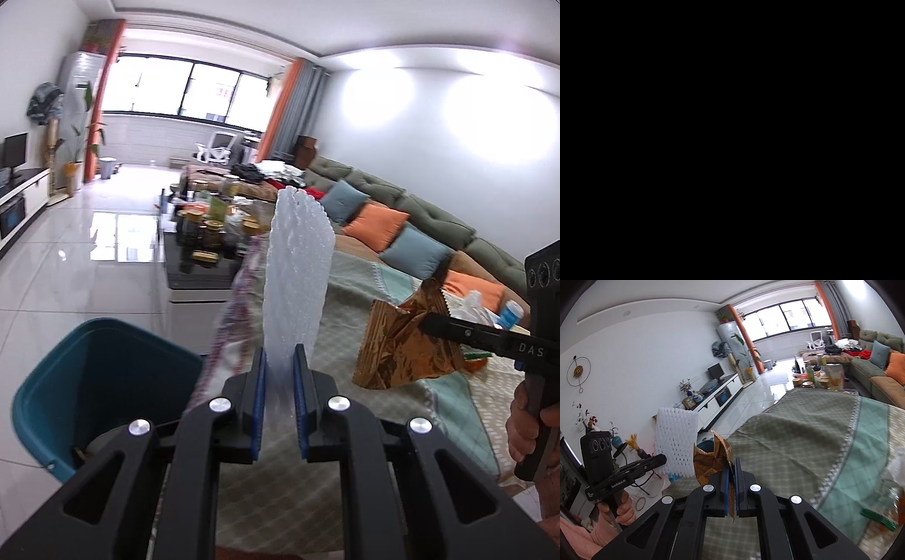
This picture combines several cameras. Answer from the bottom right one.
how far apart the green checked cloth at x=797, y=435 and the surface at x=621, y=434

roughly 1.748 m

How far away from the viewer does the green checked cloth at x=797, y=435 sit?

It's about 0.217 m away.

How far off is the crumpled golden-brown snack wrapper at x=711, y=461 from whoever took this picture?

I'd say 0.134 m.

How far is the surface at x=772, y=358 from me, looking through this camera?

Maybe 4.020 m.

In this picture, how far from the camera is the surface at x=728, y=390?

It's roughly 2.416 m from the lens.

